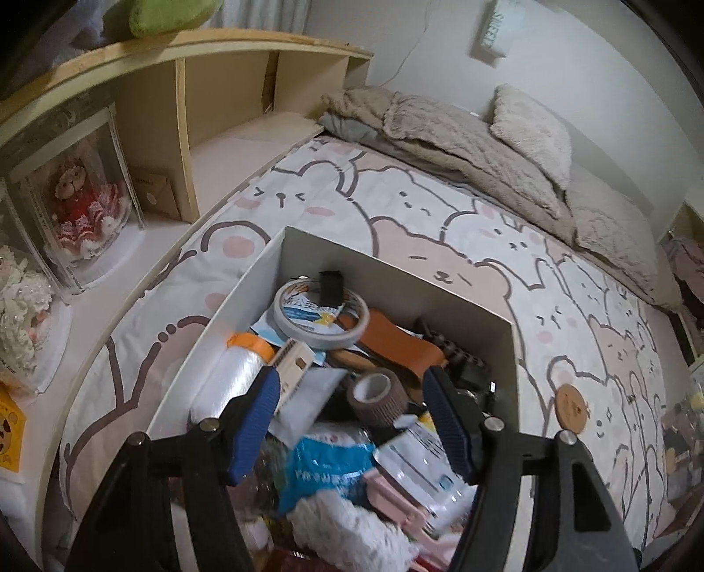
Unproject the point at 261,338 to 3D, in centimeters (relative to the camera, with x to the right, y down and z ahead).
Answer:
(-7.3, 3.0, 21.5)

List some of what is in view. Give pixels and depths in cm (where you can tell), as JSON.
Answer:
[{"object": "white cardboard box", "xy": [396, 282], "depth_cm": 26.1}, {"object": "brown tape roll", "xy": [374, 396], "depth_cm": 19.6}, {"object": "wooden shelf", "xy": [229, 145], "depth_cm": 52.9}, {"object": "white tape roll", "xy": [321, 319], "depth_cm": 24.4}, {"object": "round wooden coaster", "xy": [572, 407]}, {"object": "small black block", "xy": [331, 286], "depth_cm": 26.2}]

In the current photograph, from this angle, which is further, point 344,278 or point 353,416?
point 344,278

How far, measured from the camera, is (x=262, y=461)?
14.8cm

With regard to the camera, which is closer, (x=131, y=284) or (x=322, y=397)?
(x=322, y=397)

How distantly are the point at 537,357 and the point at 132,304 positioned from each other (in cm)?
62.7

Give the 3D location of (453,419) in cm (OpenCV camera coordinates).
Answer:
(3.3, 3.8, 7.6)

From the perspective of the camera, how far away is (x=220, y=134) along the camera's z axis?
1.893 feet

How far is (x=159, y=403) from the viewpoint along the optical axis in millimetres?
214

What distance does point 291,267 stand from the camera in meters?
0.28

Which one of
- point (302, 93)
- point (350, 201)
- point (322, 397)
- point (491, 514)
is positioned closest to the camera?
point (491, 514)

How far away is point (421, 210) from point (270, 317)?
45.8 centimetres

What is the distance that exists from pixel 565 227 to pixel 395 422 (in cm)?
95.5

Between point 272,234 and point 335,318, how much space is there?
0.21m

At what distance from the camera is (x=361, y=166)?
0.61 m

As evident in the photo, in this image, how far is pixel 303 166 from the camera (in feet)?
1.75

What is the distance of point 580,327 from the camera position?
1.517ft

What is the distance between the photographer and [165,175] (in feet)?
0.90
